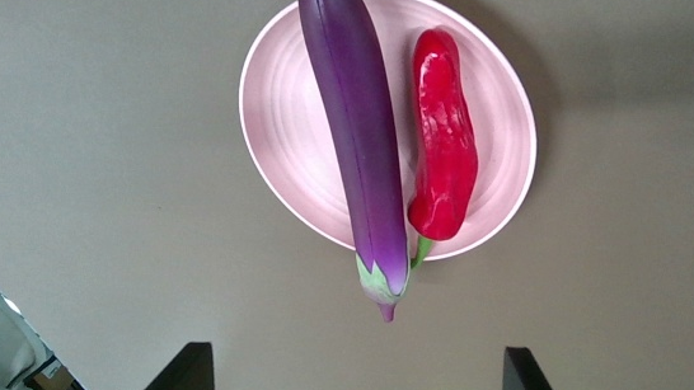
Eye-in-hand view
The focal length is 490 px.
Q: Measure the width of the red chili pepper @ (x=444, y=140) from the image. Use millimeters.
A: 33
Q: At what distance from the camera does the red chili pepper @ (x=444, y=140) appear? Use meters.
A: 0.282
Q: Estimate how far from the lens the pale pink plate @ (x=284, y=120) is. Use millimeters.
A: 346
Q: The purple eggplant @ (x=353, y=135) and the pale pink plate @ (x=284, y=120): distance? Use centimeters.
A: 8.8
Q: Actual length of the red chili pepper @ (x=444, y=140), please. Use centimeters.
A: 13.0
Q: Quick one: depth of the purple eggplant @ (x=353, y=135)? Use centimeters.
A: 28.0
